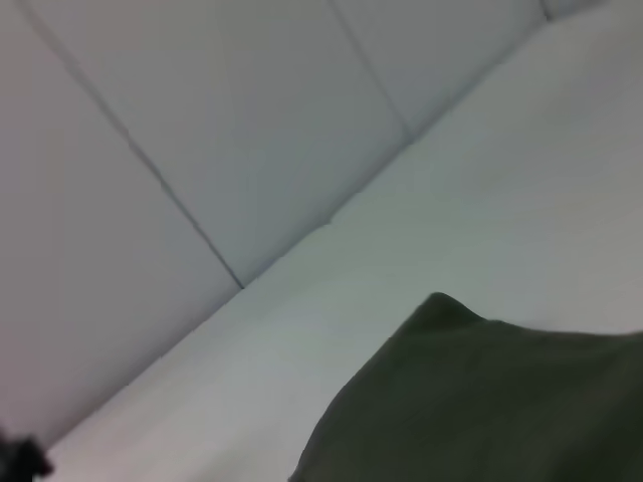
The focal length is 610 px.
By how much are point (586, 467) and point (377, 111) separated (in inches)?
29.99

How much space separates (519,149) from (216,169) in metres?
0.416

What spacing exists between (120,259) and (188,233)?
98 mm

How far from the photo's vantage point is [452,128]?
3.110 feet

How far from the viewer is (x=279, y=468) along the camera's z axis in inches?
18.51

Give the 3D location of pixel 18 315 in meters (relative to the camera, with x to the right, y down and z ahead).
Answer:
(-0.385, 0.090, 0.768)

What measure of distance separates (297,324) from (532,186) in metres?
0.290

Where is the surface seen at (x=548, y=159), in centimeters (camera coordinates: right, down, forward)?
(23.6, -9.0, 65.7)

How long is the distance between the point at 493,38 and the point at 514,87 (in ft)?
0.728

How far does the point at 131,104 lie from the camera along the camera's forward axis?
0.816m

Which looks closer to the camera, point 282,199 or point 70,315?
point 70,315

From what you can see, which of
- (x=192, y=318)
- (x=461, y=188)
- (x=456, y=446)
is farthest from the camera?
(x=192, y=318)

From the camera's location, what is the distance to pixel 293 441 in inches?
19.27

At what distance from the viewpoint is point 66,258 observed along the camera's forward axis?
79.0 centimetres

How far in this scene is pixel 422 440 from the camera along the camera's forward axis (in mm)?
404

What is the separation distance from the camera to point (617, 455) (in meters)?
0.315

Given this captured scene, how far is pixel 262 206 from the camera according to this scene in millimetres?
913

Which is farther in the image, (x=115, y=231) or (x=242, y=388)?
(x=115, y=231)

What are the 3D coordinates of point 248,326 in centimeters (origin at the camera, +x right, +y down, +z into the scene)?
(-9.7, 10.3, 75.4)

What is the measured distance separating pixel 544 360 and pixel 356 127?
648mm

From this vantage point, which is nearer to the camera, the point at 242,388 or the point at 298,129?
the point at 242,388

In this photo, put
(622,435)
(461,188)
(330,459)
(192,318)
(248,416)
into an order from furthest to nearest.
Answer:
(192,318)
(461,188)
(248,416)
(330,459)
(622,435)

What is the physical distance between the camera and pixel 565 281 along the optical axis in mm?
461
